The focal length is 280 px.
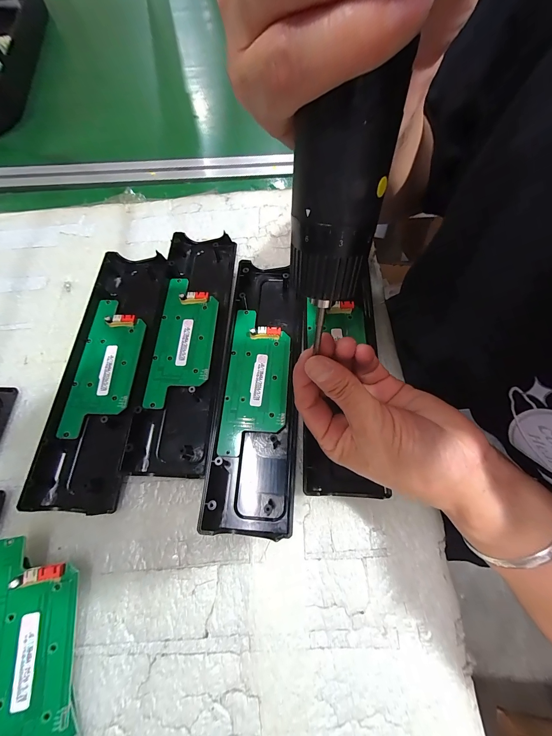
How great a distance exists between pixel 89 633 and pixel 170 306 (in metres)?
0.265

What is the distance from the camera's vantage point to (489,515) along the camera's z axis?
0.476 ft

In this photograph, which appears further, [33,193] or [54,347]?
[33,193]

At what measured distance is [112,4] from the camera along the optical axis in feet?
2.111

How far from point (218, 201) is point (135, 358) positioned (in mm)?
225

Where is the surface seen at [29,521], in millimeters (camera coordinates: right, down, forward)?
(-197, 123, 225)

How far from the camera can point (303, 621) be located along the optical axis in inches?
7.76

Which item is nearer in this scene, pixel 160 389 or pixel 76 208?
pixel 160 389

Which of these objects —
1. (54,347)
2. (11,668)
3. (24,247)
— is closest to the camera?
(11,668)

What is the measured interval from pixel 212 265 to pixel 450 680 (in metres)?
0.389

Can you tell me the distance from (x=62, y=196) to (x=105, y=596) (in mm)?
460

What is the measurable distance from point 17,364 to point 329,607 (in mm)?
348

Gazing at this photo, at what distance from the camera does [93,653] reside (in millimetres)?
194

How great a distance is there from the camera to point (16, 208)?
1.214ft

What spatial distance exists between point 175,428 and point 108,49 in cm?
101.5

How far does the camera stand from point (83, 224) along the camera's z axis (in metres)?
0.341

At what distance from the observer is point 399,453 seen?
14.7cm

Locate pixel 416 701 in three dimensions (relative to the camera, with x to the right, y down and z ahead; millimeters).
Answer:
(89, 211, 178)

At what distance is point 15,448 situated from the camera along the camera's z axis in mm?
247

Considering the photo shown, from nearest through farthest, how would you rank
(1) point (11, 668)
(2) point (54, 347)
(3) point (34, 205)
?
(1) point (11, 668) < (2) point (54, 347) < (3) point (34, 205)

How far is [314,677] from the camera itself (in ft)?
0.609

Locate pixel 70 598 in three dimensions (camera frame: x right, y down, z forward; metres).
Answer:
(-0.142, 0.160, 0.195)
